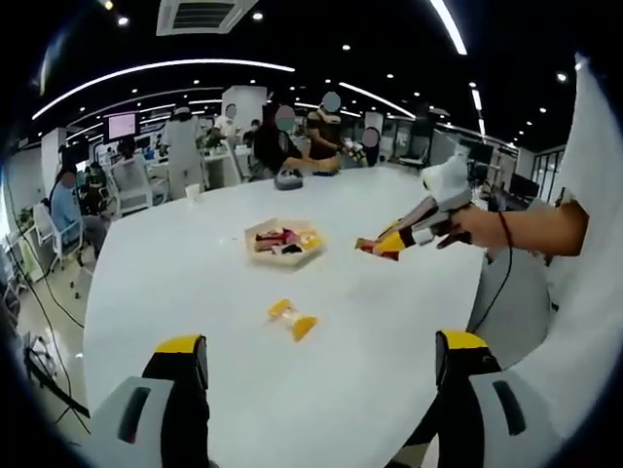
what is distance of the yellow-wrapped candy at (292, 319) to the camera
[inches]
12.5

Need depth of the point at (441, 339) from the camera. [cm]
8.4

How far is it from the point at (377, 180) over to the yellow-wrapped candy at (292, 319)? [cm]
126.5

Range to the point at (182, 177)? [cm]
190.6

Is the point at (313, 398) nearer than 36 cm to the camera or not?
Yes

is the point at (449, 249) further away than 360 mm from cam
Yes

